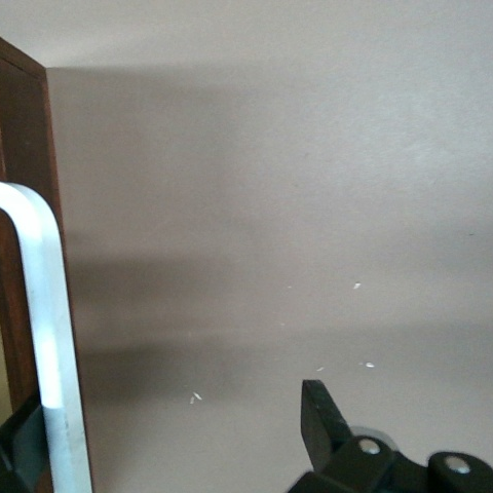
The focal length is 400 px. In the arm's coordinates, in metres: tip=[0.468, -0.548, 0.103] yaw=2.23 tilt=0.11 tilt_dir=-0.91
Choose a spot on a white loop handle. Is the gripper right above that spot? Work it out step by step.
White loop handle: at (41, 329)
Spot straight below the gripper: (213, 326)
Offset right in the picture ~ -0.035 m
Offset up in the picture ~ 0.043 m
Picture right, in the arm's axes = (cos(yaw), sin(yaw)) = (cos(2.23), sin(2.23)) = (-0.612, 0.790)
Picture up, in the arm's axes = (-sin(yaw), cos(yaw)) = (-0.790, -0.612)
Move = offset right * picture right + offset up * picture up = -0.035 * (-0.612, 0.790) + 0.043 * (-0.790, -0.612) = (-0.013, -0.054) m
Target = tip + move = (0.468, -0.548) + (-0.013, -0.054) = (0.455, -0.602) m
Distance to move = sqrt((-0.013)**2 + (-0.054)**2) = 0.056 m
Lined up (within 0.02 m)? 0.056 >= 0.02, so no
